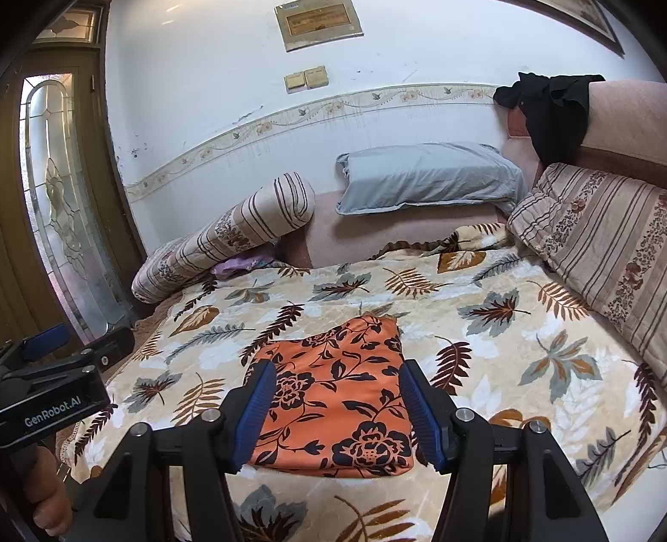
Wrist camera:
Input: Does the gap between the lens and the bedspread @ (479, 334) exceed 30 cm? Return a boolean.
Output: true
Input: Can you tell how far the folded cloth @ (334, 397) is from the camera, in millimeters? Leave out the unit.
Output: 298
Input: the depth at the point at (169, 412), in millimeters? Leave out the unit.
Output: 361
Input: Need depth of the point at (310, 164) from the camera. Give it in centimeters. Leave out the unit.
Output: 101.1
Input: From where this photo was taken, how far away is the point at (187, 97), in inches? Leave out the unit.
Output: 35.6
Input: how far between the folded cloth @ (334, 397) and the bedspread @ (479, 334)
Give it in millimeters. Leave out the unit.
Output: 287
